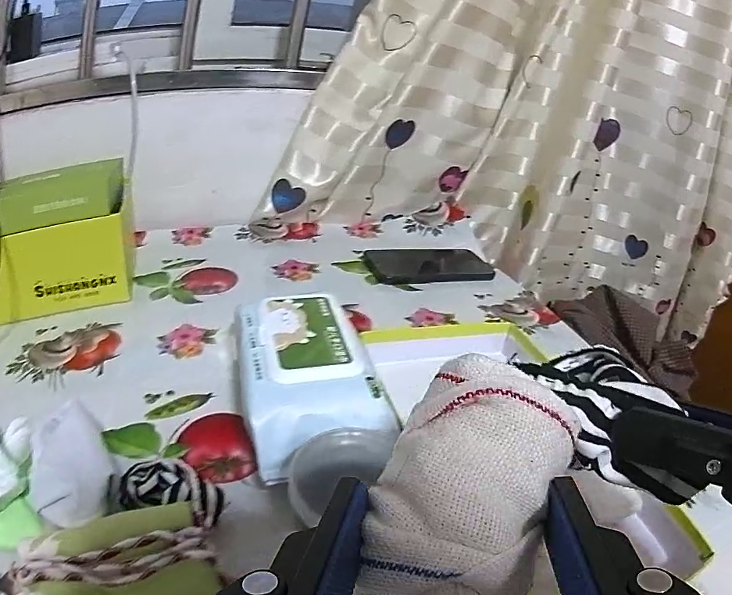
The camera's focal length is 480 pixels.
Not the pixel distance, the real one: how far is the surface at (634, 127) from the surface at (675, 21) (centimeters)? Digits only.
21.7
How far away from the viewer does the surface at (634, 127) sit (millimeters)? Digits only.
713
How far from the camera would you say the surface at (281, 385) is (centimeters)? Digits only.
28.8
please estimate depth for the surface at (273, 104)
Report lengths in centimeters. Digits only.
59.6
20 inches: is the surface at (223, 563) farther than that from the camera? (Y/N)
N
